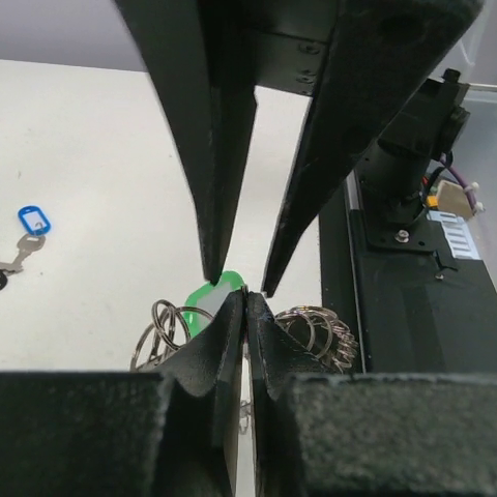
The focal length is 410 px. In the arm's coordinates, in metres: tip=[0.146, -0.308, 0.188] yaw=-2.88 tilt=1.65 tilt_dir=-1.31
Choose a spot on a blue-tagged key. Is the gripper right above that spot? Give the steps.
Blue-tagged key: pixel (35, 223)
Spot straight below the gripper: (232, 456)
Offset right in the picture ≈ -0.205 m
Offset up in the picture ≈ 0.215 m
Picture right, in the arm's axes = (cos(yaw), sin(yaw)) = (cos(-2.88), sin(-2.88)) = (-0.966, -0.259)
Picture up, in the arm's axes = (-sin(yaw), cos(yaw)) = (0.259, -0.966)
Move = offset right × picture right + offset up × picture up = -0.205 × (-0.966, -0.259) + 0.215 × (0.259, -0.966) = (0.254, -0.155) m
Target = tip + move = (0.146, -0.308) + (0.254, -0.155) = (0.400, -0.463) m
Distance to move = √(0.254² + (-0.155)²) = 0.298 m
Lined up (within 0.02 m)? 0.298 ≥ 0.02, so no
